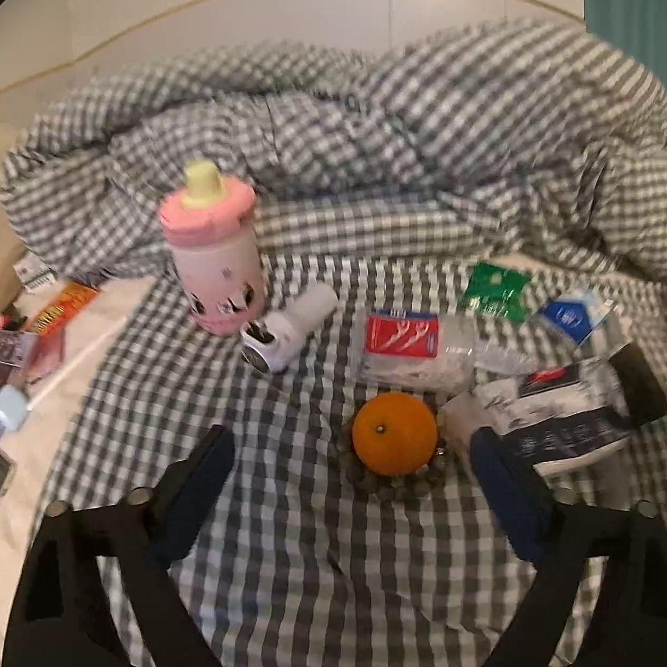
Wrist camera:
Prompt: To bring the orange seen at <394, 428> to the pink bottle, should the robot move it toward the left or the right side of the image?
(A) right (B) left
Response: B

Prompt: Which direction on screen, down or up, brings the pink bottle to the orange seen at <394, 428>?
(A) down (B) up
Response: A

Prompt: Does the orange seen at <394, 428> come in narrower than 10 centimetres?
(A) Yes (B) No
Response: A

